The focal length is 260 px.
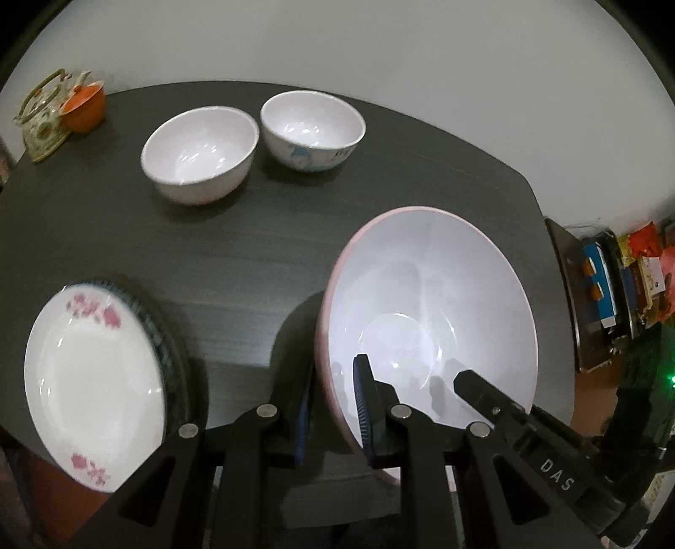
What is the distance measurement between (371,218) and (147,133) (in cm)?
32.8

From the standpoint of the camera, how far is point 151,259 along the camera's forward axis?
19.9 centimetres

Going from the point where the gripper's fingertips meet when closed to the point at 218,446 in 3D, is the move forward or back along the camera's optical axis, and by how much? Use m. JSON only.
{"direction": "back", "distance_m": 0.067}

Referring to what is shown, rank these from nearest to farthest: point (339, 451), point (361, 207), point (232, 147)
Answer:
1. point (339, 451)
2. point (232, 147)
3. point (361, 207)

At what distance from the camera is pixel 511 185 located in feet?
1.402

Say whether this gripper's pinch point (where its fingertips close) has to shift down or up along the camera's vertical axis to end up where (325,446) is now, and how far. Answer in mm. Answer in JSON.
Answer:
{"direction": "down", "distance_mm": 99}

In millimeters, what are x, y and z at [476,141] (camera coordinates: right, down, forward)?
(295, -308, 418)

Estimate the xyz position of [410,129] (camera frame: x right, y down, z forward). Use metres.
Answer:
(0.130, -0.274, 0.371)

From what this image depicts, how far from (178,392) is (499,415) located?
0.213 m

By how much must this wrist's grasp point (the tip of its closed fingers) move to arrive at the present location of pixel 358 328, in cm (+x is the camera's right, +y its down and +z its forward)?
(1.5, -1.0, 3.1)

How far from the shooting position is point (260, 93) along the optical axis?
0.309m

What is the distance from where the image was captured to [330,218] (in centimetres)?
26.4

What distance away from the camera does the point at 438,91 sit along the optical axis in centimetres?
32.7

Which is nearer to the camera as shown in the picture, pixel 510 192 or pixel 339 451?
pixel 339 451

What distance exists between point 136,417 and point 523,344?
0.294m

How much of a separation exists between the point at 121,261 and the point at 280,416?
0.231 meters

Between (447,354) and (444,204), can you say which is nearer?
(447,354)

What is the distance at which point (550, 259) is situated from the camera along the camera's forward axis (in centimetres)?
39.7

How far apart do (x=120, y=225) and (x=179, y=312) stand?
0.125m

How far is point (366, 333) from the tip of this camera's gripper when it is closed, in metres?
0.040

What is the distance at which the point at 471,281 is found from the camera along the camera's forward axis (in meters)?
0.166

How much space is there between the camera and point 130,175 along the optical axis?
0.703ft

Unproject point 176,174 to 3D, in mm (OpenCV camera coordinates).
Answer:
(-166, -121, 217)

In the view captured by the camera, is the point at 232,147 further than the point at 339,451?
Yes

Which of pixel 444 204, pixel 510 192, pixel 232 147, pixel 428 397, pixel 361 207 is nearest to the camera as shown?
pixel 428 397

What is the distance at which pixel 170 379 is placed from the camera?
5.97 inches

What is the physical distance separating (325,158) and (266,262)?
117mm
